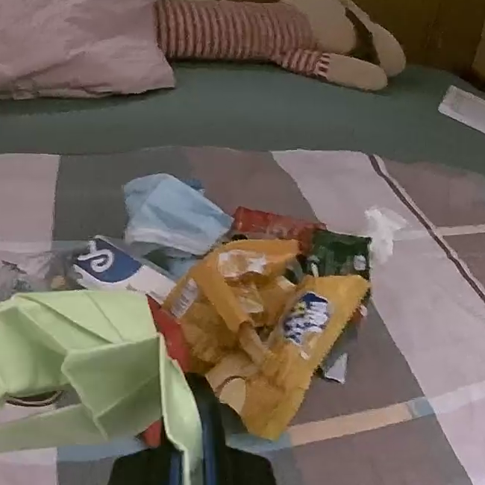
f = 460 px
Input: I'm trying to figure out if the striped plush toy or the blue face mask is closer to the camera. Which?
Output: The blue face mask, I think.
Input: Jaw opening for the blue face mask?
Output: Roughly 5.3 cm.
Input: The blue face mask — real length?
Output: It measures roughly 8.3 cm.
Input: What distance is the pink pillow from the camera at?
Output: The pink pillow sits about 66.1 cm away.
